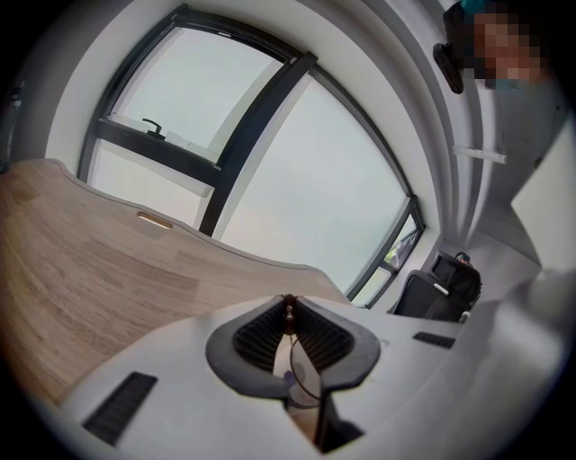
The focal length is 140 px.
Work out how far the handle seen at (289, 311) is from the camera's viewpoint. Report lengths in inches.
3.8 in.
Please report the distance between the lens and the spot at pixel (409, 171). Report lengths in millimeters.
962 mm.
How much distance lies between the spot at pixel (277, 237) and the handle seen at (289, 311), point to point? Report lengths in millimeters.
829 mm.
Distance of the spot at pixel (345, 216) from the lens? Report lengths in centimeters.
105.4 cm.
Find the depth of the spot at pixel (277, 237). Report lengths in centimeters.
92.2 cm.
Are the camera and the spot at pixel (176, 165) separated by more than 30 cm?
Yes.
